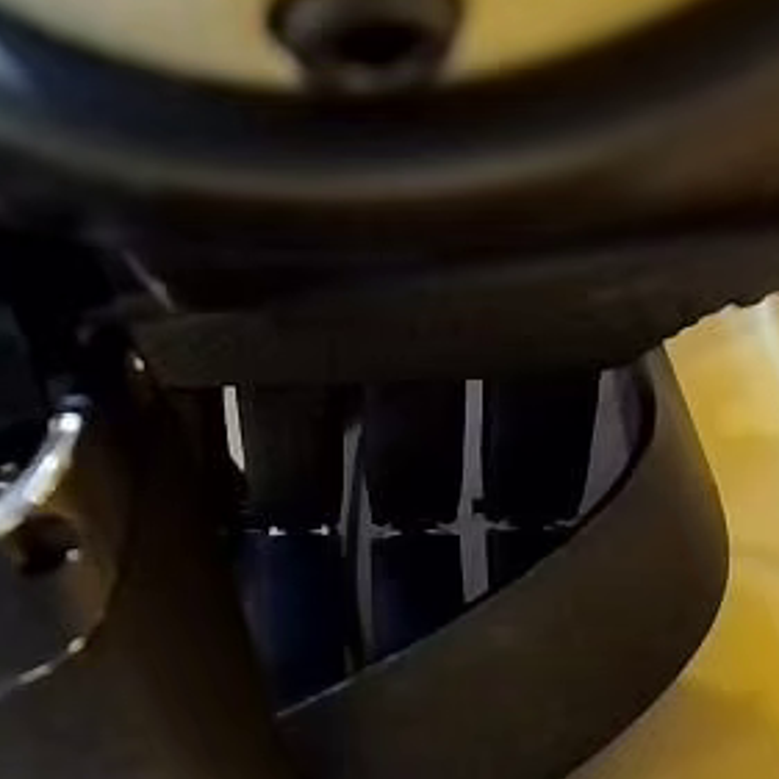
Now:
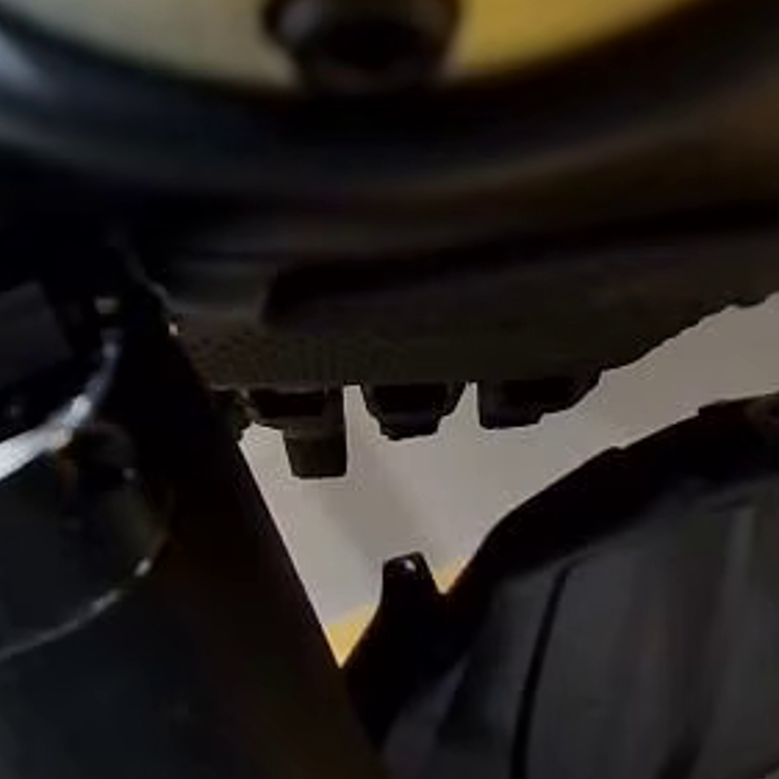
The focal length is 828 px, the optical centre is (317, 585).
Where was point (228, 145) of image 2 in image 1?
on the gripper
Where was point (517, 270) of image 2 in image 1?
on the gripper
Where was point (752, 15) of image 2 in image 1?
on the gripper
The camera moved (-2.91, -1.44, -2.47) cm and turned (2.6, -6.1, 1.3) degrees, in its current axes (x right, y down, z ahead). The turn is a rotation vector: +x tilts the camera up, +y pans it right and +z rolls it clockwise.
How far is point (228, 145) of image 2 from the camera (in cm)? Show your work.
In image 1: it moves with the camera, so can't triangulate
Depth by eye ≈ 4.7 cm
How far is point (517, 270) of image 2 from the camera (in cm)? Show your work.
In image 1: it moves with the camera, so can't triangulate
Depth by eye ≈ 5.7 cm
